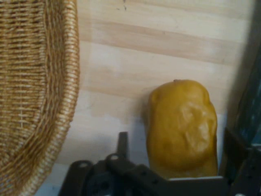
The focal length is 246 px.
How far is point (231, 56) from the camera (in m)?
0.241
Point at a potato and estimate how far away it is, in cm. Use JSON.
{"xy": [183, 127], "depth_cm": 18.6}
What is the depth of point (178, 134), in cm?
18.5
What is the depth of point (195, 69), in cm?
24.0
